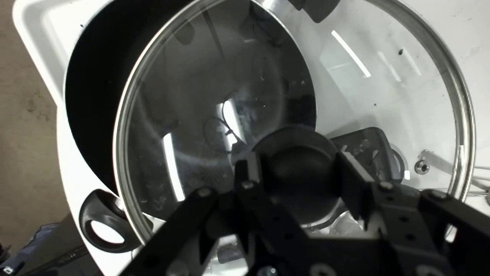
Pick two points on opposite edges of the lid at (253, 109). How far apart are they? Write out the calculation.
Physical size ≈ 23.6 cm
Endpoints: (115, 129), (463, 81)
Size in the image = √((463 − 115)² + (129 − 81)²) = 351 px
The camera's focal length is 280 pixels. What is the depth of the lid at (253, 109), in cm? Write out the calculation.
Distance = focal length × physical size / size in the image = 280 × 23.6 / 351 = 18.8 cm
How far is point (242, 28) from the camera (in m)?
0.19
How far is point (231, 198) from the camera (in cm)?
12.3
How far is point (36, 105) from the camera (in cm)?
131.8
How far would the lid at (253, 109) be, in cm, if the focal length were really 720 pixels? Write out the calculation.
Distance = focal length × physical size / size in the image = 720 × 23.6 / 351 = 48.4 cm
